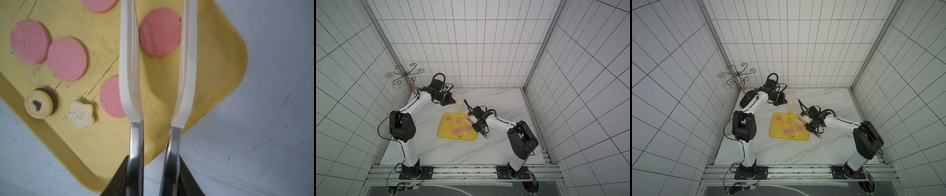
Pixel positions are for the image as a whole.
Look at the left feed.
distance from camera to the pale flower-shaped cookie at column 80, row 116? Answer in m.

0.122

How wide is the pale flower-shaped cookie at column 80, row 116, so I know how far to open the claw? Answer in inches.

1.1

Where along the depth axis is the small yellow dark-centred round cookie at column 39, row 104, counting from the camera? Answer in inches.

4.8

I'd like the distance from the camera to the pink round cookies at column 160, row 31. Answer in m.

0.112

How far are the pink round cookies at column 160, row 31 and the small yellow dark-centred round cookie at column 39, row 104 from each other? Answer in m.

0.150

